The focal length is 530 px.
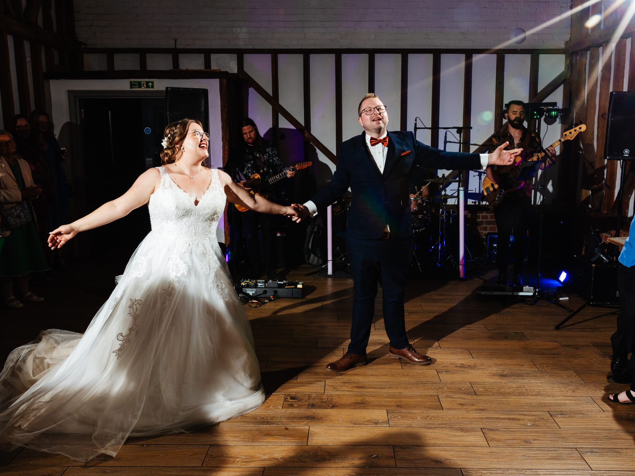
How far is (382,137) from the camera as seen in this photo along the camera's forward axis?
3220 mm

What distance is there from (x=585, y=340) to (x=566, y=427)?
150 cm

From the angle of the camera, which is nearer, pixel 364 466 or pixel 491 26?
pixel 364 466

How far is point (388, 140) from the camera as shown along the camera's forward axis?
10.6 feet

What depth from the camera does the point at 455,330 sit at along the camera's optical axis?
14.0ft

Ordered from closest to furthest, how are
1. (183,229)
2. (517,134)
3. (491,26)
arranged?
1. (183,229)
2. (517,134)
3. (491,26)

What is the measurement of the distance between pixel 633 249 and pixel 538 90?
16.7 feet

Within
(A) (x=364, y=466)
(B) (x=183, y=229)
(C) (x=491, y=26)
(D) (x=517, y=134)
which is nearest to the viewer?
(A) (x=364, y=466)

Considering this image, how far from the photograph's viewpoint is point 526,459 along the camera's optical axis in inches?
95.2

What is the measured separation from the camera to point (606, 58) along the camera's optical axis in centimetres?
628

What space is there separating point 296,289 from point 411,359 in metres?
1.96

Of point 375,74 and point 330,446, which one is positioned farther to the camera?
point 375,74

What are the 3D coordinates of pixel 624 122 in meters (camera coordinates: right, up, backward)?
(2.84, 1.06, -4.81)

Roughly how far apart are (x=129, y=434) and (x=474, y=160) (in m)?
2.50

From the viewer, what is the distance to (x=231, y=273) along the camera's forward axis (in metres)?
6.60

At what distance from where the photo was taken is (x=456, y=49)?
7362 mm

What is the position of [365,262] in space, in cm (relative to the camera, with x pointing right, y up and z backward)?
(30, -15, -331)

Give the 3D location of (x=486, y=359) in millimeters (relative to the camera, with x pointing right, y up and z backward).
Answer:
(1176, -845, -3630)

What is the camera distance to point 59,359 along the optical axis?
3.17 m

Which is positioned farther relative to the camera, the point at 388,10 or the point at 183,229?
the point at 388,10

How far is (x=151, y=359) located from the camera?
107 inches

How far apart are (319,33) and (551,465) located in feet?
21.5

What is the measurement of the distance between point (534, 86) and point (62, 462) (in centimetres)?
720
